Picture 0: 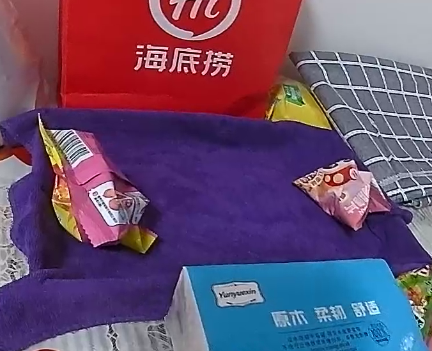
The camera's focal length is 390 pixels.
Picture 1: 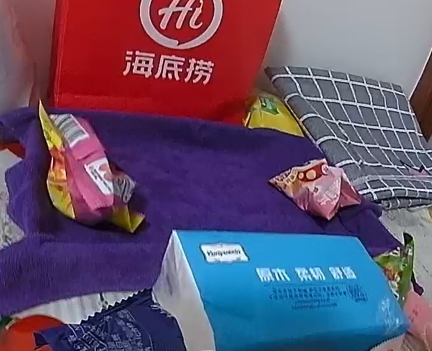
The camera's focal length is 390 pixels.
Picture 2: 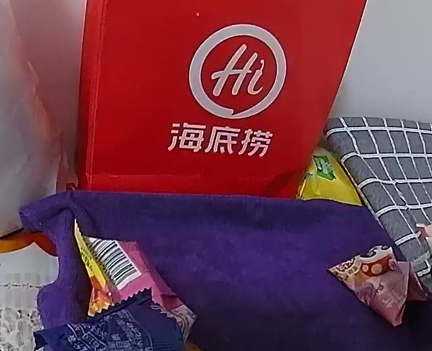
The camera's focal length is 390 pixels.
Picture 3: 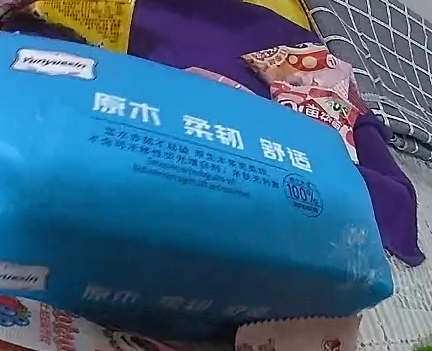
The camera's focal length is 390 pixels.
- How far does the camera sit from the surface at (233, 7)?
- 0.341 m
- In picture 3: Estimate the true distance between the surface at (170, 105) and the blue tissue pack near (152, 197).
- 0.040 m
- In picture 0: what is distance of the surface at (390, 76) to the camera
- 0.564 m
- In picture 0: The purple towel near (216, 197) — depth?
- 0.353 m
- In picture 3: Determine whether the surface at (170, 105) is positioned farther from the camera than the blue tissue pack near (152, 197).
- yes
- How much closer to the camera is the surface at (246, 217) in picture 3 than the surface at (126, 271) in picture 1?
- 0.129 m
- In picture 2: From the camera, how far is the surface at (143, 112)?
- 0.308 m
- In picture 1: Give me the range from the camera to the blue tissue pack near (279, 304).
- 0.202 m
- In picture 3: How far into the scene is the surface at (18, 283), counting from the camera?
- 0.092 m
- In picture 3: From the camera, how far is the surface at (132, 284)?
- 0.102 m
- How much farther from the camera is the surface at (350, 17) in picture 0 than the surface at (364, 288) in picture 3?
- 0.404 m
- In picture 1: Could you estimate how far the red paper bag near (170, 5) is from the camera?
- 0.363 m
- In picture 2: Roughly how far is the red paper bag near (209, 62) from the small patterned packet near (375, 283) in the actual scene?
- 0.237 m
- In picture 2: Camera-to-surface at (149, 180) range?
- 0.346 m
